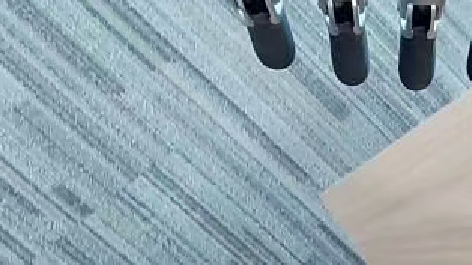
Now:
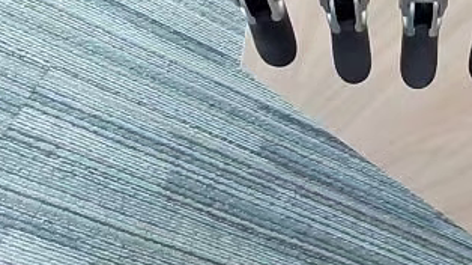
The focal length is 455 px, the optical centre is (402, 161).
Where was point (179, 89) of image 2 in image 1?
[262, 193]
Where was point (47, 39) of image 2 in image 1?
[179, 126]
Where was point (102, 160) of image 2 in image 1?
[182, 236]
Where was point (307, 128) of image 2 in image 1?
[350, 254]
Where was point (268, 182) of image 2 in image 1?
out of view
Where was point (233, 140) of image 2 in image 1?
[288, 248]
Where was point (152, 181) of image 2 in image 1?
out of view
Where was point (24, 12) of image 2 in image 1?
[170, 100]
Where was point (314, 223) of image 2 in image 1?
out of view
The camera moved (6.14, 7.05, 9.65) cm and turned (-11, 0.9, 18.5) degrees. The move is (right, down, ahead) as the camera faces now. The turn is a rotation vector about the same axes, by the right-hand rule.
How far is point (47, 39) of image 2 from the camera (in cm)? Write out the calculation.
Same point in image 1: (179, 126)
Lens distortion: small
Corrected for the turn = (179, 126) rotated by (11, -0.9, -18.5) degrees = (152, 114)
Parallax in x = 152 − 47 = 105 px
Pixels from centre = 152 − 402 = -250 px
Depth = (focal length × move right − pixels from centre × move ahead) ÷ parallax = (455 × 6.14 − (-250) × 9.65) ÷ 105 = (2793.7 − (-2412.5)) ÷ 105 = 5206.2 ÷ 105 = 49.6 cm
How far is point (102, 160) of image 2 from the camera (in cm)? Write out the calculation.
Same point in image 1: (182, 236)
Lens distortion: small
Corrected for the turn = (182, 236) rotated by (11, -0.9, -18.5) degrees = (200, 215)
Parallax in x = 200 − 102 = 98 px
Pixels from centre = 200 − 402 = -202 px
Depth = (focal length × move right − pixels from centre × move ahead) ÷ parallax = (455 × 6.14 − (-202) × 9.65) ÷ 98 = (2793.7 − (-1949.3)) ÷ 98 = 4743 ÷ 98 = 48.4 cm
